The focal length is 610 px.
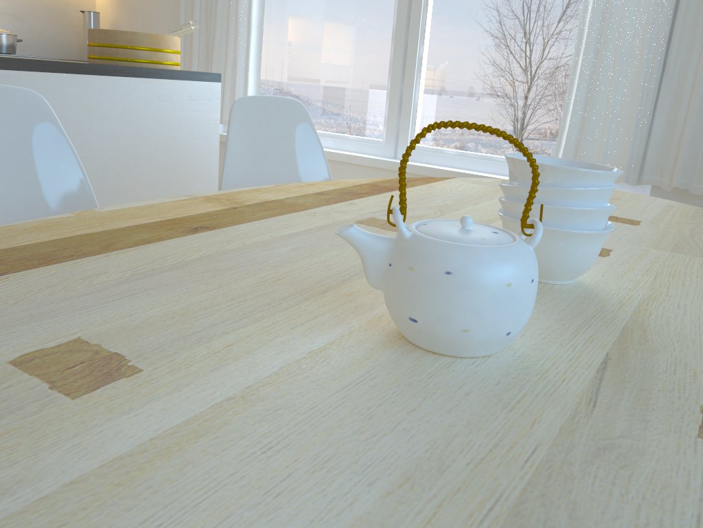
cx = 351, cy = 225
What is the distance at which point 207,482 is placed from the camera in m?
0.36

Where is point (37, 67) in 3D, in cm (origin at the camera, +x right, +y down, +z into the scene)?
(-104, -52, 202)

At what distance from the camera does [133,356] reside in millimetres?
511

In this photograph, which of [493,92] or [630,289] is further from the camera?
[493,92]

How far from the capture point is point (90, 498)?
34cm

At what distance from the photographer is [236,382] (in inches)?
19.0

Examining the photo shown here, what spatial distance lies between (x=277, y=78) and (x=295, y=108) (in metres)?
2.13

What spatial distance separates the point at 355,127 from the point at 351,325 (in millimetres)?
3144

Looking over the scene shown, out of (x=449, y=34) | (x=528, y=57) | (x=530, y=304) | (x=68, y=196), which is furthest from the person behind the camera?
(x=449, y=34)

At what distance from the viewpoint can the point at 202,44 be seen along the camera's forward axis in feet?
13.2

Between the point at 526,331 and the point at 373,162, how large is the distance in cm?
289

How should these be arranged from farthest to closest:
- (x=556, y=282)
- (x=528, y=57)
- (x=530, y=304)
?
(x=528, y=57), (x=556, y=282), (x=530, y=304)

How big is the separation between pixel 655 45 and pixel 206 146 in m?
1.98

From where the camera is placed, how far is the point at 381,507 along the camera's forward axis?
0.35 metres

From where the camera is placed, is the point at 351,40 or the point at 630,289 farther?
the point at 351,40

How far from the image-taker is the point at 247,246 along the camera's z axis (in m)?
0.86

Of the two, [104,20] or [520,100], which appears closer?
[520,100]

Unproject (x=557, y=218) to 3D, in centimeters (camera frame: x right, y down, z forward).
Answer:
(26, -1, 76)

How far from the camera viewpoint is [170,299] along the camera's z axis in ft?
2.11

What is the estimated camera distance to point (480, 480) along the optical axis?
1.27 ft

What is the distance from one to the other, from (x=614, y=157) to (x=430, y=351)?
244cm

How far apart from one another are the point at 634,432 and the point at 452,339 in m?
0.16

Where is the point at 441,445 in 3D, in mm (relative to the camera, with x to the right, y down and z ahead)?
(62, 152, 419)
